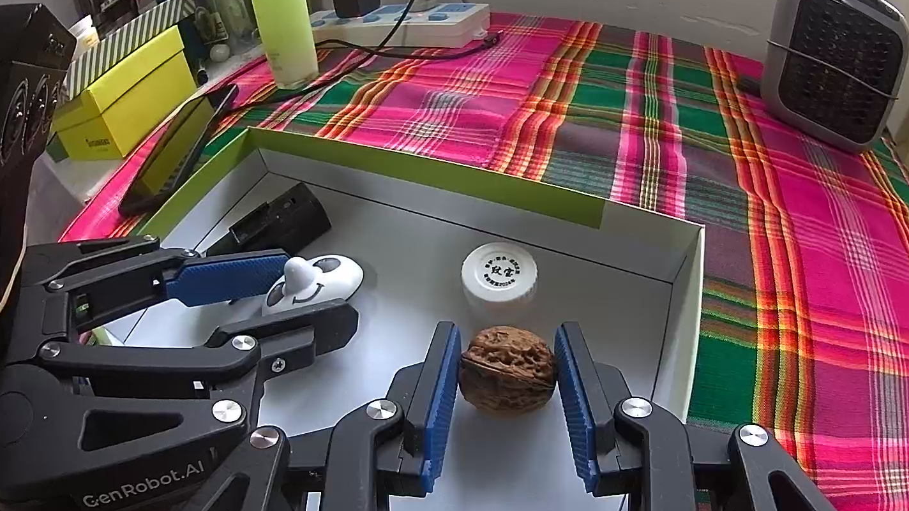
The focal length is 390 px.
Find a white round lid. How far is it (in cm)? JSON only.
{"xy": [500, 274], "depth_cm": 13.6}
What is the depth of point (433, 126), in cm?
23.7
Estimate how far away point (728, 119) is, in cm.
24.4
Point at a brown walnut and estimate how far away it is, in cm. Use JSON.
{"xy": [507, 376], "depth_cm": 10.6}
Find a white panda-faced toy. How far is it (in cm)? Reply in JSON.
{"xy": [328, 277], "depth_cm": 13.4}
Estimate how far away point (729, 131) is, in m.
0.233
